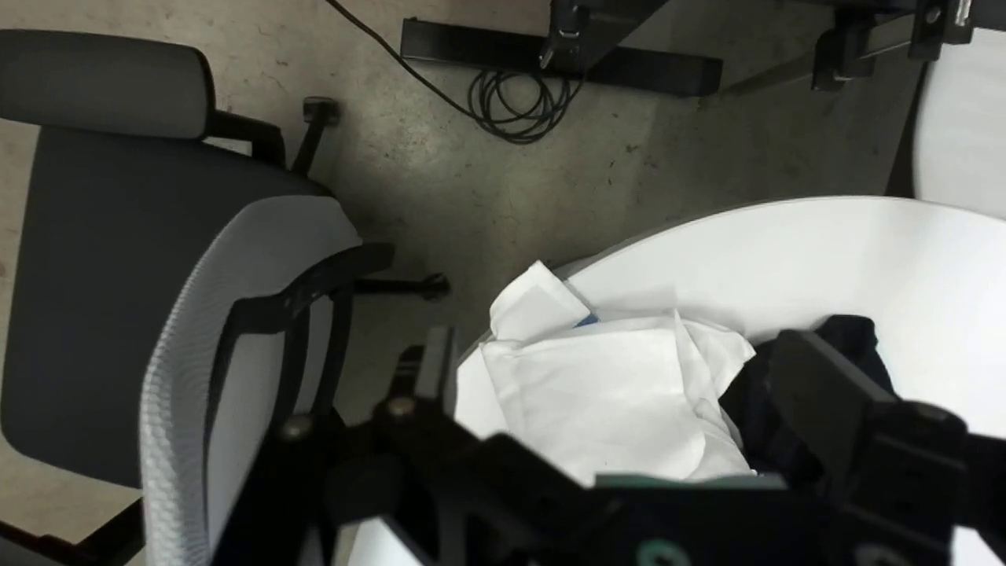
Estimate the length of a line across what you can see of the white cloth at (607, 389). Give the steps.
Actual size ≈ 22.5 cm
Opposite edges: (481, 345), (729, 433)
Apparent size = √((729 - 481)² + (433 - 345)²) = 263 px
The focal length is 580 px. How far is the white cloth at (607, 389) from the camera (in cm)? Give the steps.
Distance from the camera = focal length × actual size / apparent size = 580 × 22.5 / 263 = 49.6 cm
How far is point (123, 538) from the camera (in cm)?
77.4
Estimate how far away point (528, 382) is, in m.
0.484
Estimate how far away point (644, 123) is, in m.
1.326
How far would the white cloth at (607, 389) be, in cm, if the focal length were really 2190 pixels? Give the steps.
Distance from the camera = focal length × actual size / apparent size = 2190 × 22.5 / 263 = 187.4 cm
